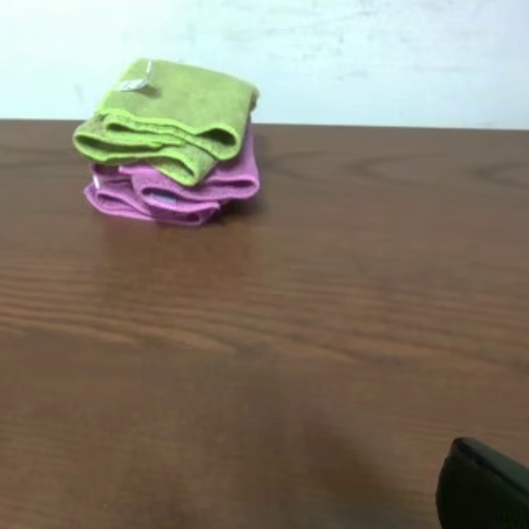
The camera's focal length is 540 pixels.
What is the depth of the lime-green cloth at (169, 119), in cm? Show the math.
Real span ≈ 11.4 cm
Edges: (101, 102), (243, 139)
Apparent span = √((243 - 101)² + (139 - 102)²) = 147 px
Distance = focal length · real span / apparent span = 540 · 11.4 / 147 = 41.9 cm
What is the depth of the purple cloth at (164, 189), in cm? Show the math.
Real span ≈ 13.8 cm
Edges: (94, 206), (256, 169)
Apparent span = √((256 - 94)² + (206 - 169)²) = 166 px
Distance = focal length · real span / apparent span = 540 · 13.8 / 166 = 44.9 cm
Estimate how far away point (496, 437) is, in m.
0.270
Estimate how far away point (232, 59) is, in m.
0.586
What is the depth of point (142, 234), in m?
0.432
